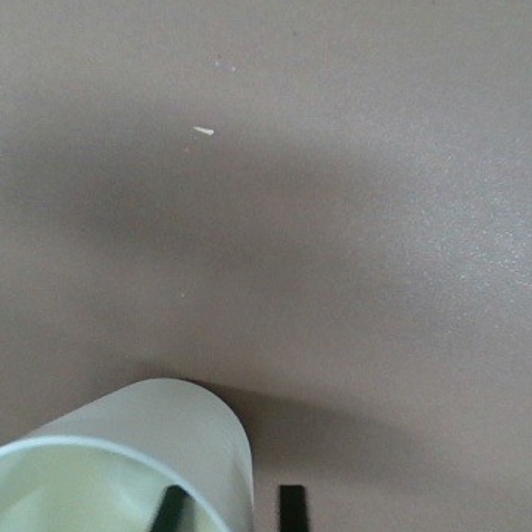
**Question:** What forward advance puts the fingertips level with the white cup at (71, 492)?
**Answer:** 1.5 cm.

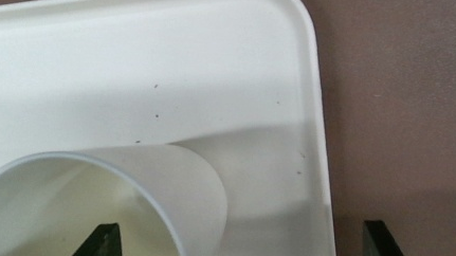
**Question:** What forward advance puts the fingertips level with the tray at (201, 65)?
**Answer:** 3.8 cm.

